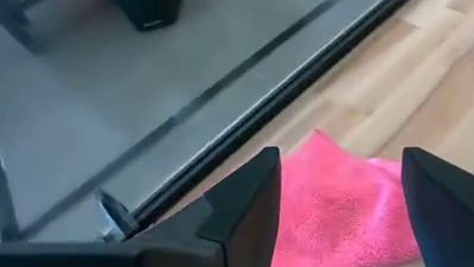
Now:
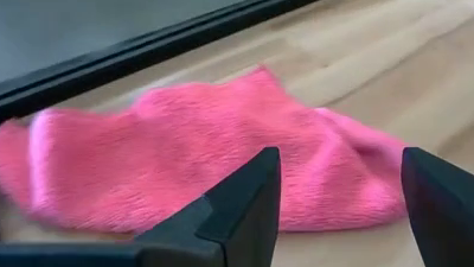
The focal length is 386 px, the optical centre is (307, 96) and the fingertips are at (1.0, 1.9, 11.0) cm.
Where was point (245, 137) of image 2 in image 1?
[318, 201]
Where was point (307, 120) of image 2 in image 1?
[364, 173]
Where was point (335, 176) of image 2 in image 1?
[395, 218]
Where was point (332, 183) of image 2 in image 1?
[393, 225]
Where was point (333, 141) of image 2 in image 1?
[388, 188]
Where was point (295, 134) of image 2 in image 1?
[357, 189]
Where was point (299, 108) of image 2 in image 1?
[355, 163]
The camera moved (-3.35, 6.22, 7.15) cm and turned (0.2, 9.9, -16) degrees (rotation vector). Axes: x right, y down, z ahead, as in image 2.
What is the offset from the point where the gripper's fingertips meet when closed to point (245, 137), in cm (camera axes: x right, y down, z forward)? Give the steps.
In image 1: (318, 201)
Lens distortion: small
With the camera's turn undone = (318, 201) rotated by (-0.2, -9.9, 16) degrees = (221, 194)
Shift in y = 194 − 137 = 57 px
Pixels from centre = 194 − 96 = 98 px
Depth = (focal length × move down − pixels from centre × move ahead) ÷ shift = (386 × 6.22 − 98 × 7.15) ÷ 57 = (2400.92 − 700.7) ÷ 57 = 1700.22 ÷ 57 = 29.8 cm
Right of the camera = (x − centre x) × depth ÷ focal length = (245 − 307) × 29.8 ÷ 386 = -4.8 cm
Down from the camera = (y − centre y) × depth ÷ focal length = (137 − 96) × 29.8 ÷ 386 = 3.2 cm
Offset = (right, down, depth) − fingertips = (-4.8, 3.2, 29.8) − (1.0, 1.9, 11.0) = (-5.8, 1.3, 18.8) cm
Would closing now pinch that exact spot? no
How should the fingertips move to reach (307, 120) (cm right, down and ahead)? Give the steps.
In image 1: (364, 173)
Lens distortion: small
With the camera's turn undone = (364, 173) rotated by (-0.2, -9.9, 16) degrees = (274, 177)
Shift in y = 177 − 120 = 57 px
Pixels from centre = 177 − 96 = 81 px
Depth = (focal length × move down − pixels from centre × move ahead) ÷ shift = (386 × 6.22 − 81 × 7.15) ÷ 57 = (2400.92 − 579.15) ÷ 57 = 1821.77 ÷ 57 = 32.0 cm
Right of the camera = (x − centre x) × depth ÷ focal length = (307 − 307) × 32.0 ÷ 386 = 0.0 cm
Down from the camera = (y − centre y) × depth ÷ focal length = (120 − 96) × 32.0 ÷ 386 = 2.0 cm
Offset = (right, down, depth) − fingertips = (0.0, 2.0, 32.0) − (1.0, 1.9, 11.0) = (-1.0, 0.1, 21.0) cm
Would closing now pinch that exact spot? no
